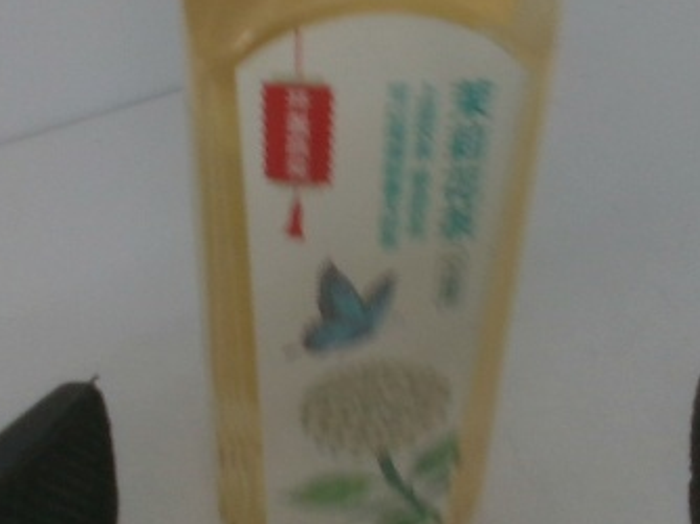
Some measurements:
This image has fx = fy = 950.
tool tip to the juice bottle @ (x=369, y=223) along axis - 0.040 m
